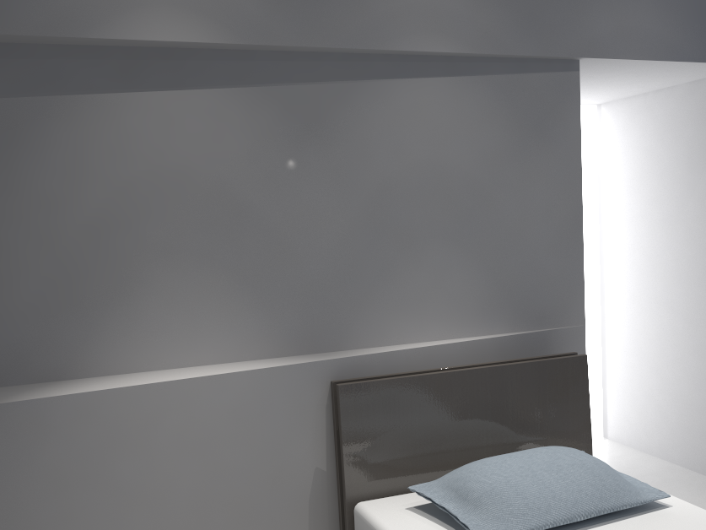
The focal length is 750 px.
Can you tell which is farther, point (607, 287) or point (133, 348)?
point (607, 287)

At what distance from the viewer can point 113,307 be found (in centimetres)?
250

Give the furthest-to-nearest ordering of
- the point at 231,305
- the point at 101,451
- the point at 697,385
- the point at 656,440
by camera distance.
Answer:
1. the point at 656,440
2. the point at 697,385
3. the point at 231,305
4. the point at 101,451

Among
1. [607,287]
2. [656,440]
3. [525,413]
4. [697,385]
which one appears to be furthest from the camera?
[607,287]

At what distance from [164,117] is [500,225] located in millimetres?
1367

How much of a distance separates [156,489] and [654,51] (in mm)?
2649

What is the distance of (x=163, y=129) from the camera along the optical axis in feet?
8.34

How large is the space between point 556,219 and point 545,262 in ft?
0.59

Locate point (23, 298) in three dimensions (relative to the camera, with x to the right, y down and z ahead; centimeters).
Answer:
(-107, 11, 240)

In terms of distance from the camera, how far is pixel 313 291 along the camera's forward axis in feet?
9.03

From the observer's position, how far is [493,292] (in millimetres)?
3024

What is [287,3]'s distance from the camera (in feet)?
8.55

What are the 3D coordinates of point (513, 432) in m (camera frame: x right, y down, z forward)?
(0.60, 0.63, 2.81)

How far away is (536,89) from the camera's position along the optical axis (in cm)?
306

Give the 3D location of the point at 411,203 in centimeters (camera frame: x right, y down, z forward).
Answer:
(22, -23, 288)

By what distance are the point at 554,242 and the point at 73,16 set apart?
2.00m

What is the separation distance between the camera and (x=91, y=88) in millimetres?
2454

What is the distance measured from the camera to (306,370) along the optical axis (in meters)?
2.60

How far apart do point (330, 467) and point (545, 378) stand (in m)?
0.89

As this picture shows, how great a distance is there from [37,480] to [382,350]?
1244 millimetres

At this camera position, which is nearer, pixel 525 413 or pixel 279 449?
pixel 279 449

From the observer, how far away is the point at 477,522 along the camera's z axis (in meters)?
2.20

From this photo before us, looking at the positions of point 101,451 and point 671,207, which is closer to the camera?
point 101,451
